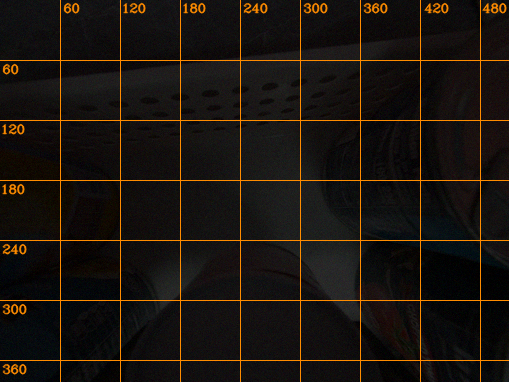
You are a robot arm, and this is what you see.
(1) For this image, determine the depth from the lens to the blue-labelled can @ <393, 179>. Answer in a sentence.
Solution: The blue-labelled can @ <393, 179> appears at a camera distance of 9.8 cm.
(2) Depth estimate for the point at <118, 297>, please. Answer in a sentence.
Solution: The z-distance from the camera to the point at <118, 297> is 13.4 cm.
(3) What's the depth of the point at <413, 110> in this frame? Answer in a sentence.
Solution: The depth of the point at <413, 110> is 9.1 cm.
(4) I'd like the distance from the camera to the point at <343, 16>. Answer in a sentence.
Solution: The picture puts the point at <343, 16> at a depth of 19.8 cm.
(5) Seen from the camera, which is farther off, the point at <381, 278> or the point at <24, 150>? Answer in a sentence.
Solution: Between the point at <381, 278> and the point at <24, 150>, the object deeper in the scene is the point at <381, 278>.
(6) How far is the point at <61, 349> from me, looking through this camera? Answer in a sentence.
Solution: In camera coordinates, the point at <61, 349> has a depth of 8.9 cm.
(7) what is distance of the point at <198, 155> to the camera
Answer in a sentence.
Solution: The point at <198, 155> sits 18.3 cm from the camera.
